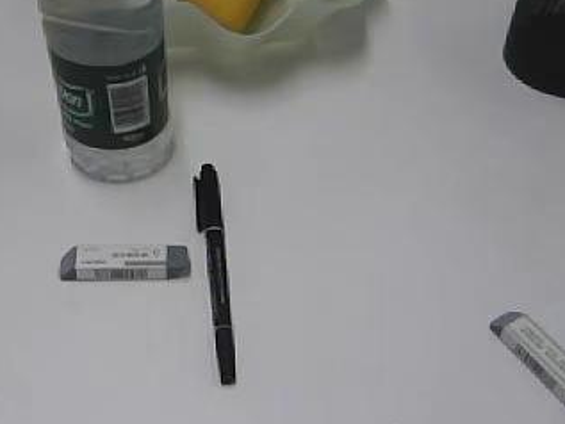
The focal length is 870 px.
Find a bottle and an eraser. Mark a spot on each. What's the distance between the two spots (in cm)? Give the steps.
Bottle: pixel (106, 75), depth ≈ 42.7 cm
Eraser: pixel (123, 260), depth ≈ 44.1 cm
Gap across the image ≈ 8.9 cm
Depth gap = 44.1 − 42.7 = 1.4 cm
Total distance = √(gap across the image² + depth gap²) = √(8.9² + 1.4²) = 9.0 cm
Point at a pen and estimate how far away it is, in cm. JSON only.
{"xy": [216, 268], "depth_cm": 44.0}
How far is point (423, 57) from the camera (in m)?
0.56
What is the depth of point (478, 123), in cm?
52.7
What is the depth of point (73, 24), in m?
0.41
